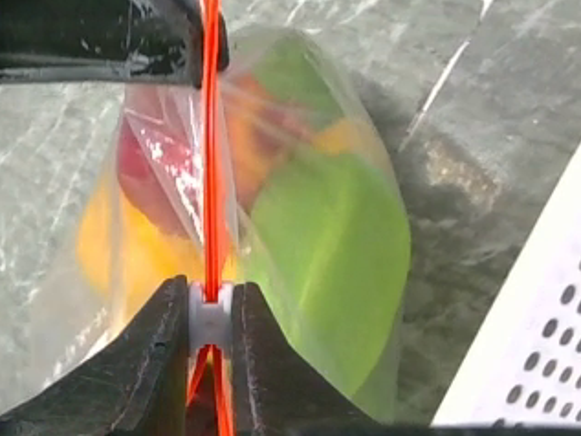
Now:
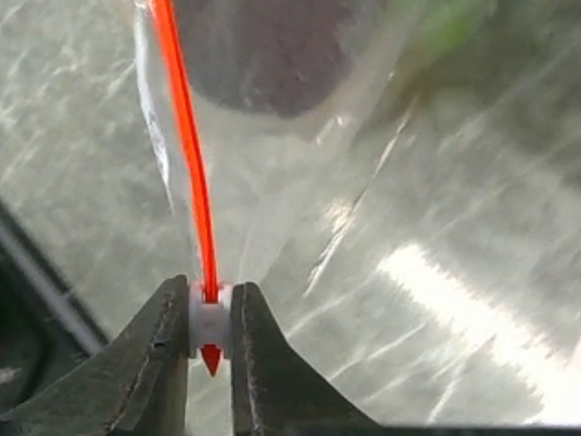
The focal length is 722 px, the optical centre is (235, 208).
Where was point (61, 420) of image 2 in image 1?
on the gripper
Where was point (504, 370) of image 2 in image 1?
out of view
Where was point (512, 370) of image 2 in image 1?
out of view
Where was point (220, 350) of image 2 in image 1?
on the gripper
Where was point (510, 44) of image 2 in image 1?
hidden
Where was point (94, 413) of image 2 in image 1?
on the gripper
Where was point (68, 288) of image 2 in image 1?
out of view
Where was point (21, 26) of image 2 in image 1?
out of view
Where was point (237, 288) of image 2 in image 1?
on the gripper
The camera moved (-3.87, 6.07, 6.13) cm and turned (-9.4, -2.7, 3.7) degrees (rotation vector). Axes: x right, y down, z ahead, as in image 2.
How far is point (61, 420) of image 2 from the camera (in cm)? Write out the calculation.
Same point in image 1: it moves with the camera, so can't triangulate
Depth by eye ≈ 7.8 cm
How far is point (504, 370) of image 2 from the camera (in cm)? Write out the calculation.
Same point in image 1: out of view, so can't triangulate
Depth by eye ≈ 27.2 cm
